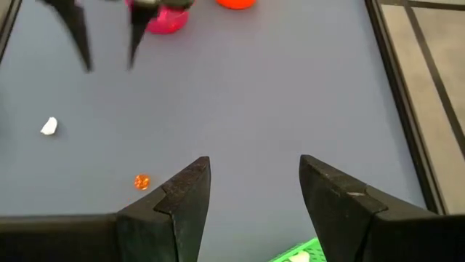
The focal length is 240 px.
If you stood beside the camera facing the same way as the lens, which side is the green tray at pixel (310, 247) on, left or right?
right
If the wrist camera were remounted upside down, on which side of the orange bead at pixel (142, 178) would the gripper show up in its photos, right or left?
left
